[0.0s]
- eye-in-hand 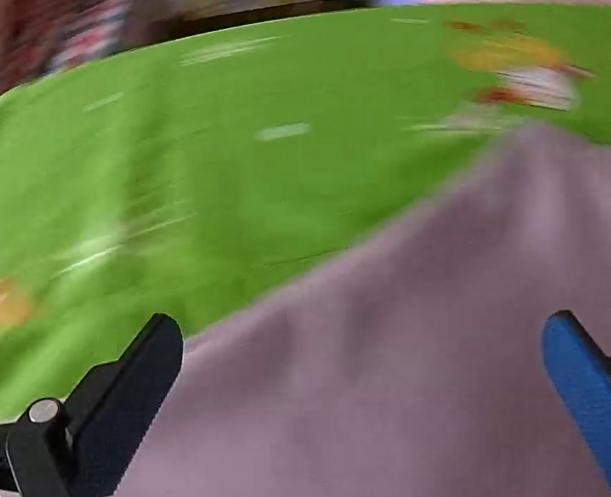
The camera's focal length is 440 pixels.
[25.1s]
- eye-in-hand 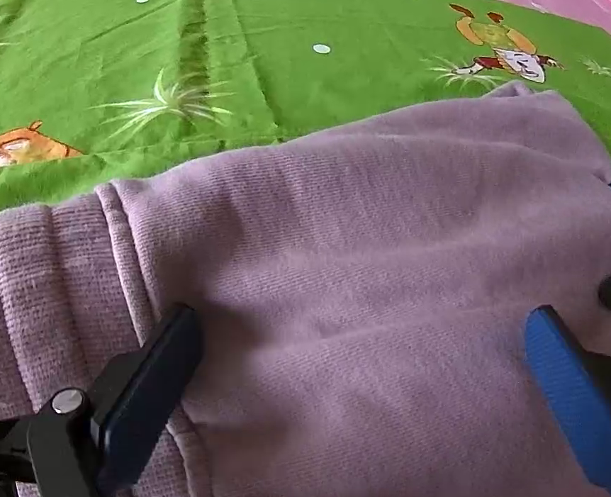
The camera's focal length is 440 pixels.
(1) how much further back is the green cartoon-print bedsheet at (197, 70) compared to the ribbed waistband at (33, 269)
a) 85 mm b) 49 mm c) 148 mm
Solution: c)
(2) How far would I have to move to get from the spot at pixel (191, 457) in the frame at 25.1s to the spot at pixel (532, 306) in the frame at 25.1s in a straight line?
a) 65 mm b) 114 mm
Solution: b)
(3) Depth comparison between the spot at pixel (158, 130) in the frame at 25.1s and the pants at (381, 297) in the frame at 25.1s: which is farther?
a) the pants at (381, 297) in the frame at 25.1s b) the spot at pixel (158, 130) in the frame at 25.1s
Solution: b)
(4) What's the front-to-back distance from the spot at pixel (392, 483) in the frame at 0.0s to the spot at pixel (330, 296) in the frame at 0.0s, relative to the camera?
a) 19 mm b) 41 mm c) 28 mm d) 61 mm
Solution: b)
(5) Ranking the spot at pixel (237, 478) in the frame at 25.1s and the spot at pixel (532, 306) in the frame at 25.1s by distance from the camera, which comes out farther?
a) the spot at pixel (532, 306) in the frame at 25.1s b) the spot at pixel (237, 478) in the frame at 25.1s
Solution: a)
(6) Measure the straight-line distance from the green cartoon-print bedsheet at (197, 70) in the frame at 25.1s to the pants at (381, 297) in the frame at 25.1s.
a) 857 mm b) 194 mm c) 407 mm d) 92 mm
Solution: b)
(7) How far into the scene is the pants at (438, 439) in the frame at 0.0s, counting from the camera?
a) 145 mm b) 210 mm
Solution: a)
